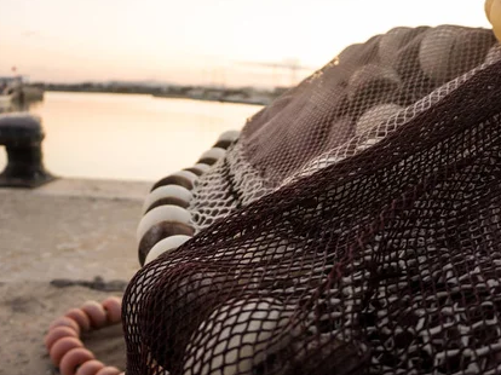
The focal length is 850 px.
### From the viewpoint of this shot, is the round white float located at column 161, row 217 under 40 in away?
no

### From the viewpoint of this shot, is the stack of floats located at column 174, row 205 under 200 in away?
yes

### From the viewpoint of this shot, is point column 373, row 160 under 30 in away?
no

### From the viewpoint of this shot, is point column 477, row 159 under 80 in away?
yes

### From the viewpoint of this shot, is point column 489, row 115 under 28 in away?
no

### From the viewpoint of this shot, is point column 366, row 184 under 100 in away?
yes

